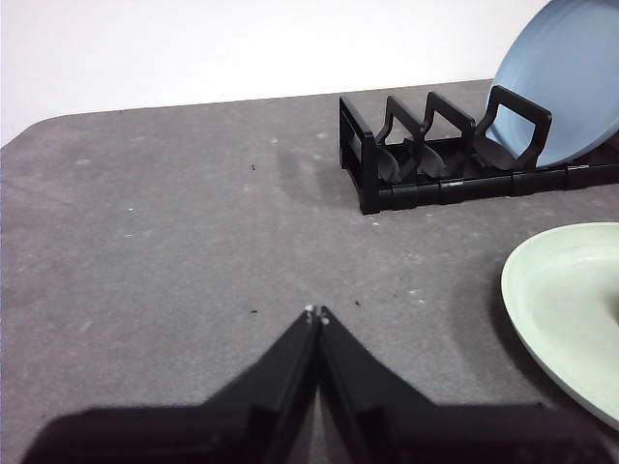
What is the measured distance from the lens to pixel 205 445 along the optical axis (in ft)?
0.169

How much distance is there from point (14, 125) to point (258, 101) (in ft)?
1.302

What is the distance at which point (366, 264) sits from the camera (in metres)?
0.342

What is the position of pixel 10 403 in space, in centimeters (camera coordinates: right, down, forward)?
(-17.4, 9.7, 24.8)

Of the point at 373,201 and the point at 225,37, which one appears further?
the point at 225,37

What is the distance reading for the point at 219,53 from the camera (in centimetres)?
70.6

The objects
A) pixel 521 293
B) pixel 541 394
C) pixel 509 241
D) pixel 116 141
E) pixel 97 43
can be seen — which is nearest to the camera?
pixel 541 394

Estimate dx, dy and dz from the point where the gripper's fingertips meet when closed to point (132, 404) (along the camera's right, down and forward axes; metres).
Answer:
(-0.101, 0.068, 0.111)

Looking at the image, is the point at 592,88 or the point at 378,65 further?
the point at 378,65

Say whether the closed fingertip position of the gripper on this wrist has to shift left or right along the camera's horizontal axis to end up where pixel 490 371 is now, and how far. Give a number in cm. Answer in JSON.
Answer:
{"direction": "right", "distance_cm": 9.9}

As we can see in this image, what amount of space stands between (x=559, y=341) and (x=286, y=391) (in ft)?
0.786

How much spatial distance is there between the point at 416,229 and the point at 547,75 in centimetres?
23.7

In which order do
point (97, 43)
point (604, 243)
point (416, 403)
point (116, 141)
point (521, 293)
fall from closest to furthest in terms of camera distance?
point (416, 403), point (521, 293), point (604, 243), point (116, 141), point (97, 43)

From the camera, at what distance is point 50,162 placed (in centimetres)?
54.7

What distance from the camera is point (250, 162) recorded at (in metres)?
0.521

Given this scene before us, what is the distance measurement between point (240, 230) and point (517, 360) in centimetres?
24.1

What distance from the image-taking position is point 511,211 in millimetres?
402

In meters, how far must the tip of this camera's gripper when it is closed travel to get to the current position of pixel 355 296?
0.182

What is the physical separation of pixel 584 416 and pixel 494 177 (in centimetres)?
24.3

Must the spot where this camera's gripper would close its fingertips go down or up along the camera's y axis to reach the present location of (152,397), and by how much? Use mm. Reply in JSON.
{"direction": "down", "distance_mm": 66}

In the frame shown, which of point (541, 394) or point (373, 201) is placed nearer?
point (541, 394)

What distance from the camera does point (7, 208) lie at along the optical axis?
1.475ft

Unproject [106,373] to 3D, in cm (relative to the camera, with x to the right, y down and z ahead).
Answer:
(-12.5, 8.4, 26.3)

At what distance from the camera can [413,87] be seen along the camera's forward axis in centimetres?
75.8

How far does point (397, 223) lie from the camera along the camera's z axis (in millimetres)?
390

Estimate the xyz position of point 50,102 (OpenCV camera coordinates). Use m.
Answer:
(-0.427, -0.209, 0.709)

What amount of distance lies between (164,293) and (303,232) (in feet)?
0.413
